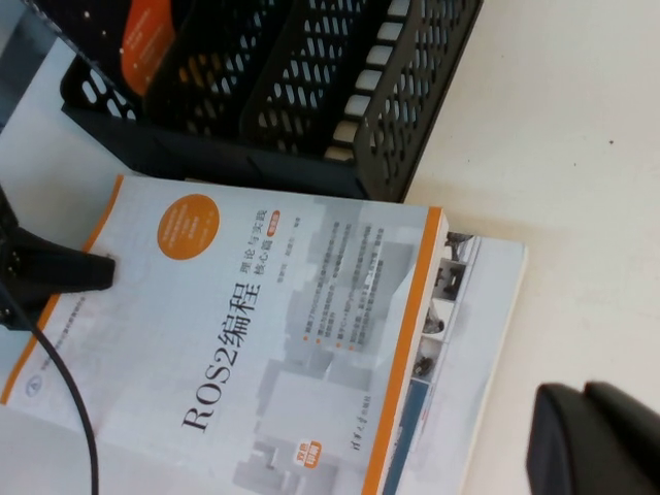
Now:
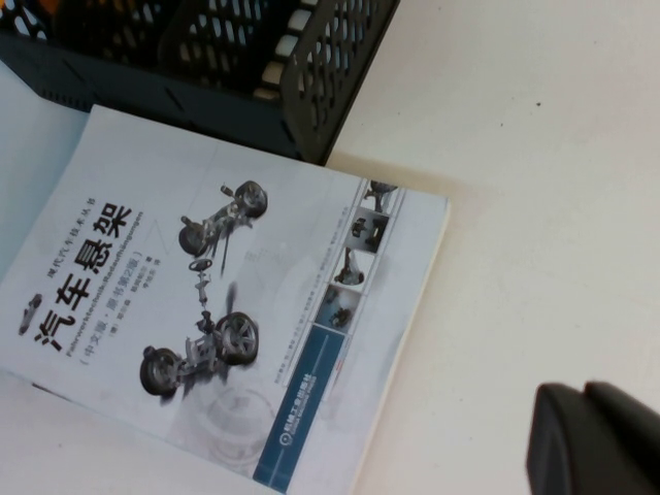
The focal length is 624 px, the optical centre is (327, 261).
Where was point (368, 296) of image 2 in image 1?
[450, 344]
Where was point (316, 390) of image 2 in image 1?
[403, 440]
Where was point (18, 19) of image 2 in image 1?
[109, 101]
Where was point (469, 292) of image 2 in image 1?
[554, 335]
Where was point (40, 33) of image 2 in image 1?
[130, 113]
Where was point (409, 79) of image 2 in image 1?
[477, 127]
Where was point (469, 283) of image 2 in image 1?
[553, 326]
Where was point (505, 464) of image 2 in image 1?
out of view
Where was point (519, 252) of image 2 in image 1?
[603, 292]
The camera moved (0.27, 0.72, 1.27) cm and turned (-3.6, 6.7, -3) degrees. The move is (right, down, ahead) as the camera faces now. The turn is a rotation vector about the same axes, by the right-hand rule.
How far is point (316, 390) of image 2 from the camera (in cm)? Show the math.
In image 1: (403, 440)
Lens distortion: small
Corrected for the turn = (403, 440) rotated by (3.6, -6.7, 3) degrees = (321, 399)
Disparity in y = 399 - 390 = 9 px, too small to triangulate
Depth ≈ 36.1 cm
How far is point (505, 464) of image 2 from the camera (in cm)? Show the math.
In image 1: out of view, so can't triangulate
Depth ≈ 35.7 cm
